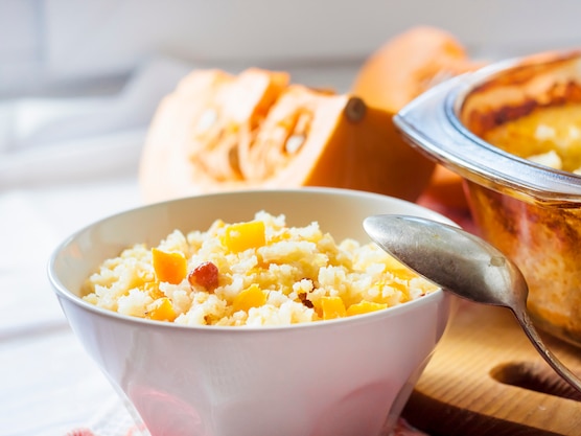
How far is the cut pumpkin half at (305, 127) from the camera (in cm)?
69.7
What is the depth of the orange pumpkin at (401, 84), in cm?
90.4
